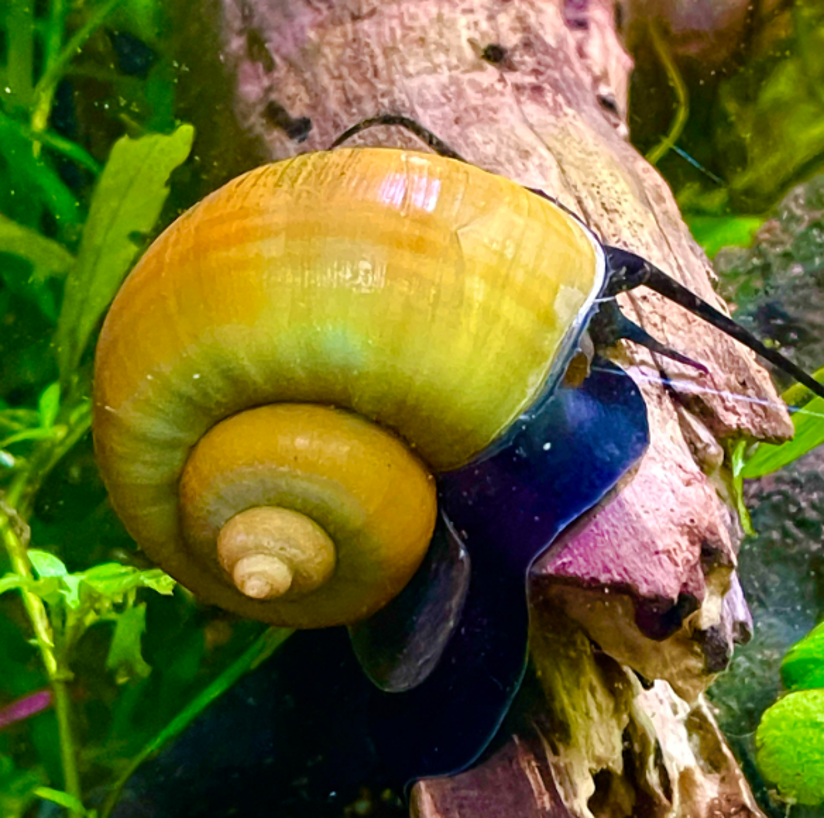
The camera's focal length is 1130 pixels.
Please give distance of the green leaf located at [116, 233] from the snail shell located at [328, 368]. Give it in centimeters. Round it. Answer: Roughly 4 centimeters in a straight line.
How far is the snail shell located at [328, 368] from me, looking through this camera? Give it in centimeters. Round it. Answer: Somewhere near 8 centimeters.
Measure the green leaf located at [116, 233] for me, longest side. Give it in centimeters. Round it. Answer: close to 3 centimeters
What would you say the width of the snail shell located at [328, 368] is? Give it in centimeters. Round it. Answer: About 4 centimeters, judging by the image.
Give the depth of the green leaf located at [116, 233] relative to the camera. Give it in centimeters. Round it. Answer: Maybe 11 centimeters.
